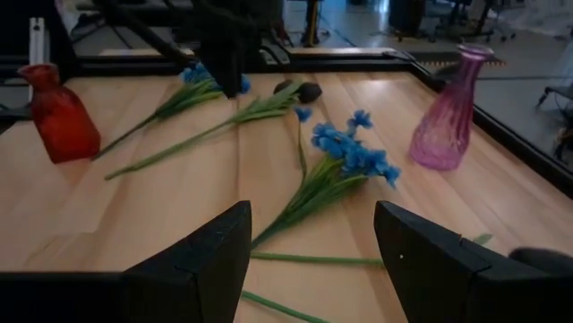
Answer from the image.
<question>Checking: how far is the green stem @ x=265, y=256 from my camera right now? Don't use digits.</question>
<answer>twenty-six centimetres</answer>
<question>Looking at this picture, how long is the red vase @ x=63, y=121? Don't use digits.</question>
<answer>eleven centimetres</answer>
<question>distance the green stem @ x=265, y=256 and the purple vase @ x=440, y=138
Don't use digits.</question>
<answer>twenty-six centimetres</answer>
